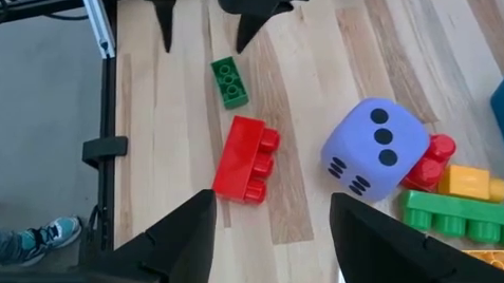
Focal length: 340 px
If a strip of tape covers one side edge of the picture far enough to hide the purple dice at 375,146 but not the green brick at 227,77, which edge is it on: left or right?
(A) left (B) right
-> (B) right
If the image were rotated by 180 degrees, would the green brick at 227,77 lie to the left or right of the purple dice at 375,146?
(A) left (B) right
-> (B) right
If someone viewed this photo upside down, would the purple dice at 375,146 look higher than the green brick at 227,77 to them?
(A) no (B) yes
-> (B) yes
